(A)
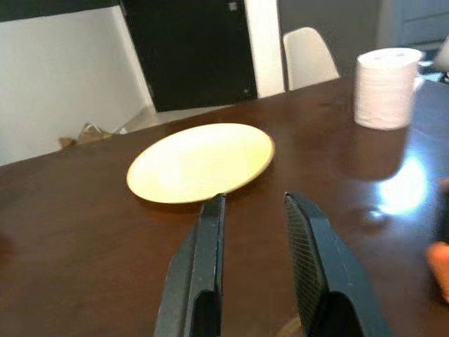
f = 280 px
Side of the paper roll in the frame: right.
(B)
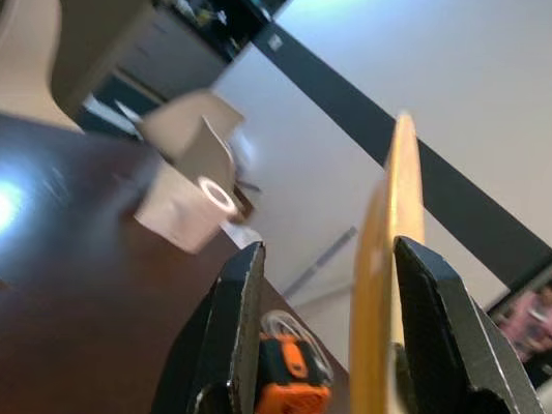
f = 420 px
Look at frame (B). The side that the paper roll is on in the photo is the left.
